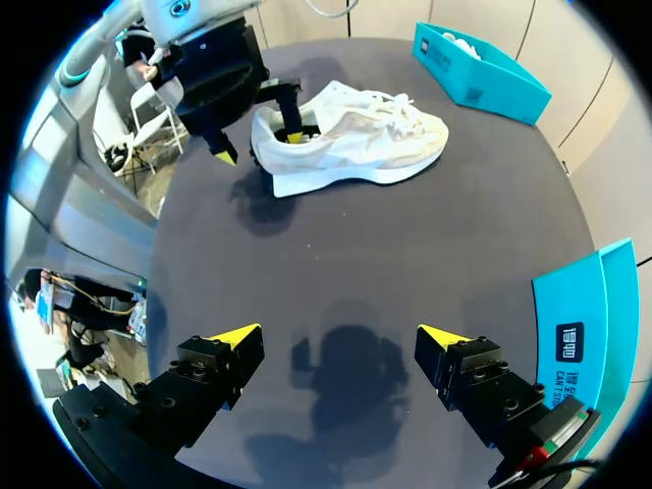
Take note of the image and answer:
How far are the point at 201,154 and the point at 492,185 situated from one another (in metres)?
0.563

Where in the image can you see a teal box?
(587, 305)

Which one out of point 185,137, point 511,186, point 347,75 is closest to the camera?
point 511,186

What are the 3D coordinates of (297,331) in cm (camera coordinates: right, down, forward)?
(-5.0, 9.6, 23.8)

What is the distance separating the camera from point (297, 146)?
21.9 cm

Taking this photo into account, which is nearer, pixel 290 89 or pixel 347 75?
pixel 290 89

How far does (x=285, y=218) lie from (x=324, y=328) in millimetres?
153

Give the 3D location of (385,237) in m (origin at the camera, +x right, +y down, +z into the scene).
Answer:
(0.058, -0.016, 0.268)

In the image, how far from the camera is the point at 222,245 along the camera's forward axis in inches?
10.97

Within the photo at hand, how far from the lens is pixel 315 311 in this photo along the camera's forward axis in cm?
24.4

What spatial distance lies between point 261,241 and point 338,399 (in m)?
0.225

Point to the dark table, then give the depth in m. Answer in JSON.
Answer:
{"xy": [408, 255], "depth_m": 0.260}

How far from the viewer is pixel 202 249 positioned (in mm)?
279

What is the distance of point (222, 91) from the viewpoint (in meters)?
0.114

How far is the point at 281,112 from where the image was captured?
20.4 centimetres

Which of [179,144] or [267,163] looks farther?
[179,144]

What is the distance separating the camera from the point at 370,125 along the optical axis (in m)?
0.219

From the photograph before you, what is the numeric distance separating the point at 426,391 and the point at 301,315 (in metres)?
0.182

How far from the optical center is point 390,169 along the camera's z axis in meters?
0.273
